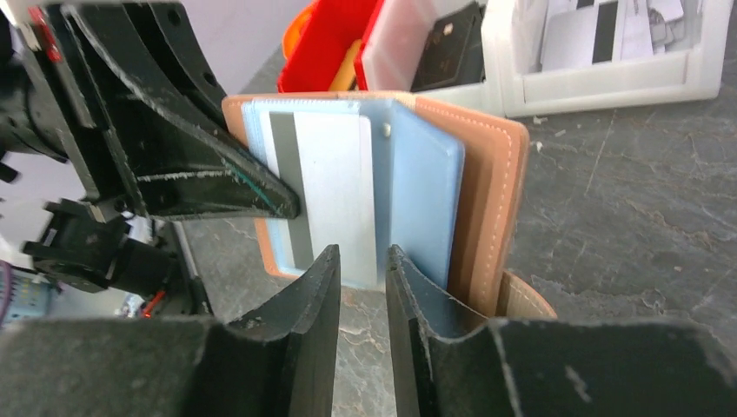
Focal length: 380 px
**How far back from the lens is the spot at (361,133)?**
about 6.0 in

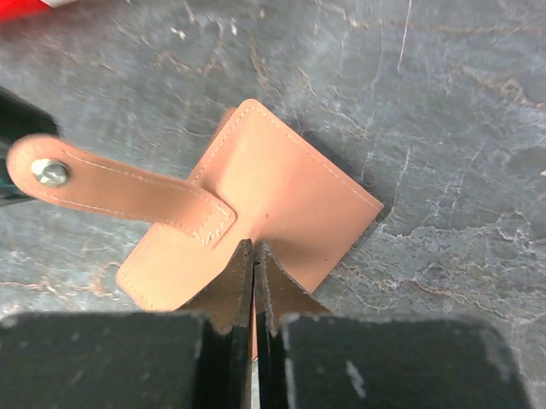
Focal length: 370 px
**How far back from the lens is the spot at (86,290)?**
about 8.6 in

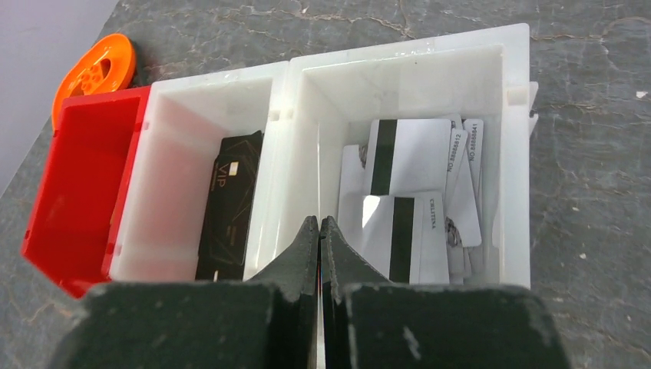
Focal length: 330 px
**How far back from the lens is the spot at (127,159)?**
about 9.4 in

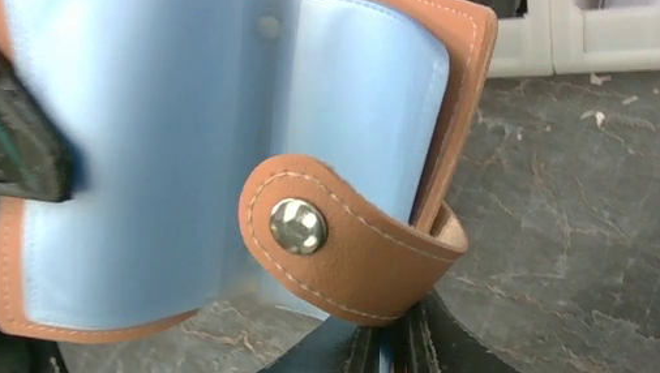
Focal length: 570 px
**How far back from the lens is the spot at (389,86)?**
about 4.7 in

